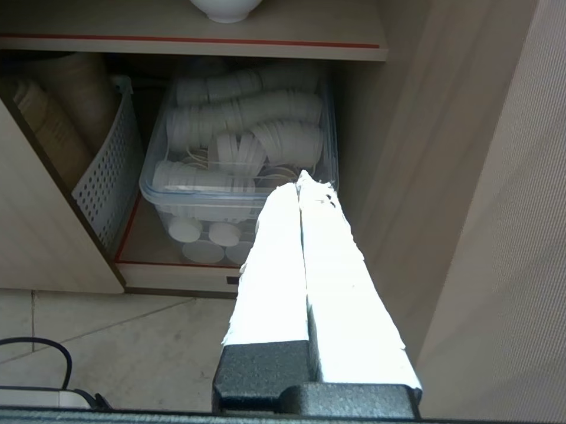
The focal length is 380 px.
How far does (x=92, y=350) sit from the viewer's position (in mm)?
693

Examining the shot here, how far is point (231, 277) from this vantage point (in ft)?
2.225

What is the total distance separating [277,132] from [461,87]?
1.337 feet

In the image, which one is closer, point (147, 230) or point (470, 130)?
point (470, 130)

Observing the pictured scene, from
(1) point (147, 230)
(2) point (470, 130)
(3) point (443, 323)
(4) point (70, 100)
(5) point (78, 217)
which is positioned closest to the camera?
(2) point (470, 130)

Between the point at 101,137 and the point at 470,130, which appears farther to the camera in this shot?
the point at 101,137

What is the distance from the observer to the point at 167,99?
0.668 metres

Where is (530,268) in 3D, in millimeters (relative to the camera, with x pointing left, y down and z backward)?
(-128, 29, -200)

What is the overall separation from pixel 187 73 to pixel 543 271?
2.223 ft

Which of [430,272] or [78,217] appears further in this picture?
[78,217]

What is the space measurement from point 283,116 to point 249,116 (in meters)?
0.060

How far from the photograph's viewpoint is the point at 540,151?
18.8cm

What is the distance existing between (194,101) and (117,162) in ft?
0.612

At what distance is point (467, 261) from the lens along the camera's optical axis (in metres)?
0.258

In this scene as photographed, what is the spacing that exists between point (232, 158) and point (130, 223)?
313 millimetres

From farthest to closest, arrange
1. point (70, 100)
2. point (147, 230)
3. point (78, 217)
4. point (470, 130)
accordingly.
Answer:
point (147, 230)
point (70, 100)
point (78, 217)
point (470, 130)

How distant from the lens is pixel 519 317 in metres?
0.210

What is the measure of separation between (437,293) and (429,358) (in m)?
0.060

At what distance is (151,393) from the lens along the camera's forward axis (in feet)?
2.138

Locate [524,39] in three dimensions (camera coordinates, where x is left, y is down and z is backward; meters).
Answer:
(-0.122, -0.087, -0.195)

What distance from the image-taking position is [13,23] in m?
0.446

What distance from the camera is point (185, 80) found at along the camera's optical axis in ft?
2.303

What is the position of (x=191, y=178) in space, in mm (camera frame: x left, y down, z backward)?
(138, -50, -570)
